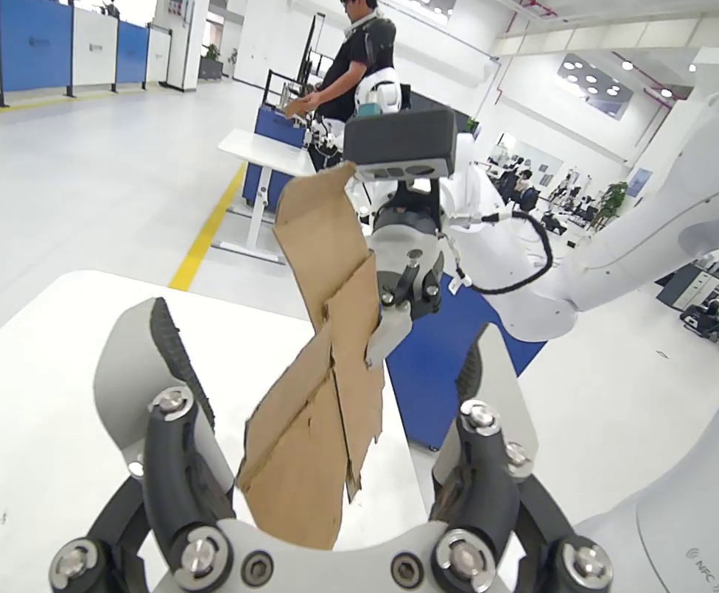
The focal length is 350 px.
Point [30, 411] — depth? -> Maybe 348 mm.
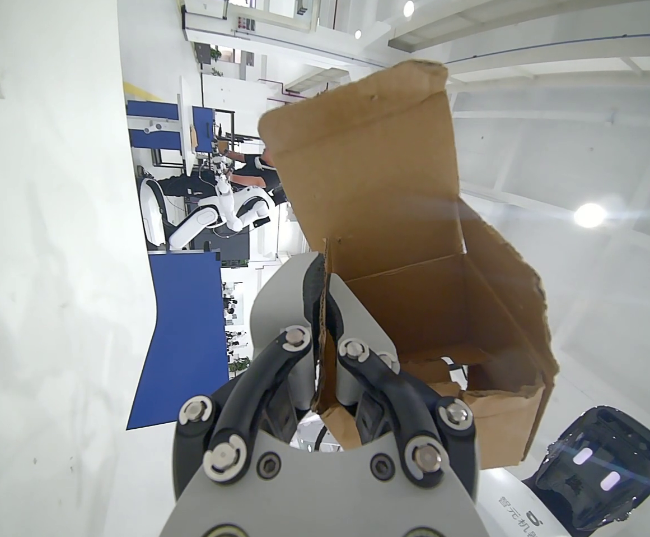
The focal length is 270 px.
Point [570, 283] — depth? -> Maybe 4101 mm.
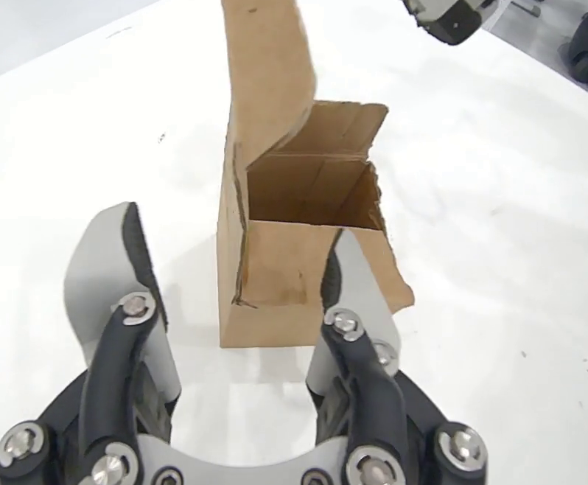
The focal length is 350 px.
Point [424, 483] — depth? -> Maybe 76 mm.
